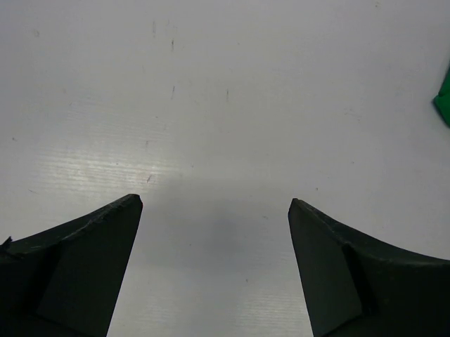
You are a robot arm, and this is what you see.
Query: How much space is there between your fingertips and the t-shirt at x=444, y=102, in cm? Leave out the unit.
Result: 40.2
